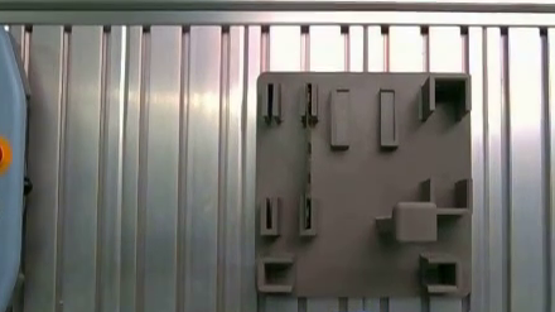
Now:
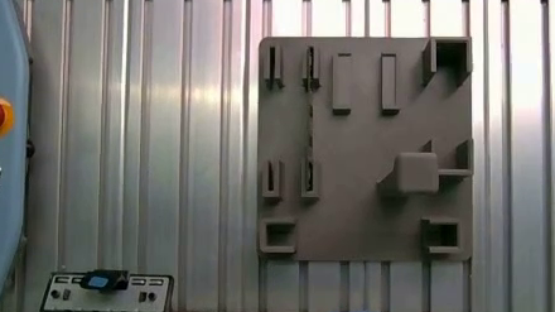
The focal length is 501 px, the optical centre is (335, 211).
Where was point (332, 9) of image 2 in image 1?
[330, 42]
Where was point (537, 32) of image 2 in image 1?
[537, 66]
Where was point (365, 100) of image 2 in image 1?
[363, 136]
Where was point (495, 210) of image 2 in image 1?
[494, 245]
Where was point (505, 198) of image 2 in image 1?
[504, 234]
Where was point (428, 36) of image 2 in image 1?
[427, 71]
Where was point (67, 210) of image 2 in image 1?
[65, 245]
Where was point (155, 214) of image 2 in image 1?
[153, 249]
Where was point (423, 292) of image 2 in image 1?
out of view
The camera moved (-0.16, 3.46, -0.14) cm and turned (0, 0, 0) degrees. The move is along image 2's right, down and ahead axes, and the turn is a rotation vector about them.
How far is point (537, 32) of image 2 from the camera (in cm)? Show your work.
Match in image 1: (537, 66)
Lens distortion: small
Without the rotation = (537, 66) rotated by (0, 0, 0) degrees = (537, 66)
Parallax in y = 66 - 32 = 34 px
Pixels from centre = 66 - 211 = -145 px
Depth = (focal length · move down - pixels from centre · move ahead) / parallax = (501 · 3.46 - (-145) · (-0.14)) / 34 = (1733.46 - 20.3) / 34 = 1713.16 / 34 = 50.4 cm
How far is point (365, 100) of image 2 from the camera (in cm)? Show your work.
Match in image 1: (363, 136)
Lens distortion: small
Without the rotation = (363, 136) rotated by (0, 0, 0) degrees = (363, 136)
Parallax in y = 136 - 100 = 36 px
Pixels from centre = 136 - 211 = -75 px
Depth = (focal length · move down - pixels from centre · move ahead) / parallax = (501 · 3.46 - (-75) · (-0.14)) / 36 = (1733.46 - 10.5) / 36 = 1722.96 / 36 = 47.9 cm
